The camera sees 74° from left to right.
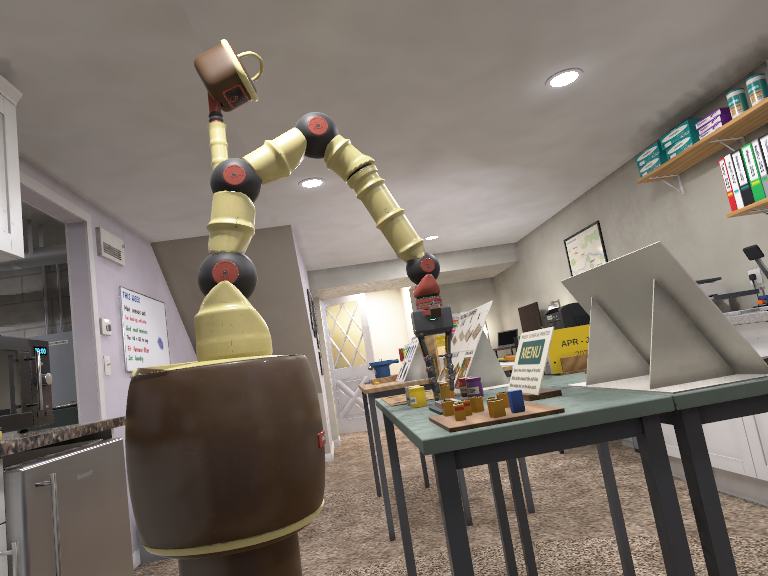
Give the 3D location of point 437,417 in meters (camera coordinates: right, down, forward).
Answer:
(0.105, 0.254, 1.008)

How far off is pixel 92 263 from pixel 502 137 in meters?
2.56

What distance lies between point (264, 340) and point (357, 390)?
670.8 cm

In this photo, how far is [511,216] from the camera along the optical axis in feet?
16.87

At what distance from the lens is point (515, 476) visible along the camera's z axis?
189.6 cm

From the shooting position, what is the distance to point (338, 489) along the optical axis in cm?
418.7

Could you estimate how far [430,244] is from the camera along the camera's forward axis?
5839 millimetres

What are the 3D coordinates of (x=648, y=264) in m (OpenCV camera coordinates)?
(0.508, -0.045, 0.986)

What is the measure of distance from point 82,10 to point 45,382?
118.0 centimetres

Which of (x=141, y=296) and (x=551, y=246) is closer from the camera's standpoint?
(x=141, y=296)

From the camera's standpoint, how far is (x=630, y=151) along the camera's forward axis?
3.77 metres

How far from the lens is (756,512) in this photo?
238.9 centimetres

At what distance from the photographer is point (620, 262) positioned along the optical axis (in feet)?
3.47

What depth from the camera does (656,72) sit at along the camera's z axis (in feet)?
8.62

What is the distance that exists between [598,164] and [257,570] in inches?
150.59

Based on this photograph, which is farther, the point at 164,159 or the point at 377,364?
the point at 377,364

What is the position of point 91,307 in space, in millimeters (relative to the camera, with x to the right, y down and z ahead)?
(-1681, 112, 2954)

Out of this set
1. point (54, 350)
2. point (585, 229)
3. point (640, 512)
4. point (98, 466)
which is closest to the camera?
point (98, 466)

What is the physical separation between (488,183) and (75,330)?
296.9 centimetres

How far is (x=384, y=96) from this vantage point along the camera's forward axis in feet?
7.99

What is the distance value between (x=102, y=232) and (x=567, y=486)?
3324mm

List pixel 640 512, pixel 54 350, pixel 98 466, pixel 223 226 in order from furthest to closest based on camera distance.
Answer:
pixel 54 350
pixel 640 512
pixel 98 466
pixel 223 226
